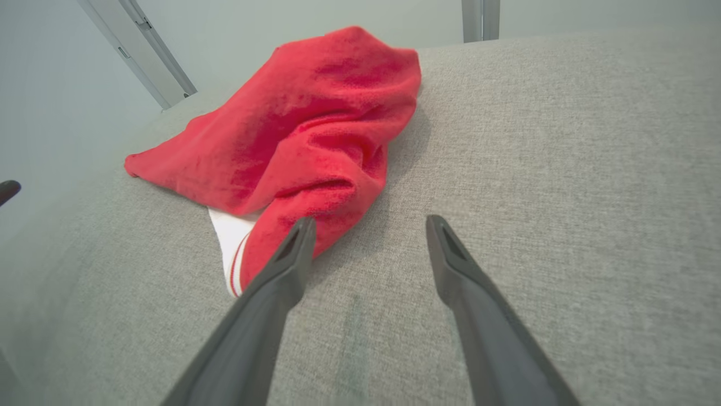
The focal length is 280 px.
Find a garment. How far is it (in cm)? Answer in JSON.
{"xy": [284, 153], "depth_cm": 14.6}
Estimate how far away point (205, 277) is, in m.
0.18
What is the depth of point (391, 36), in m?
0.61
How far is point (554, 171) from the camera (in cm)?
14.8
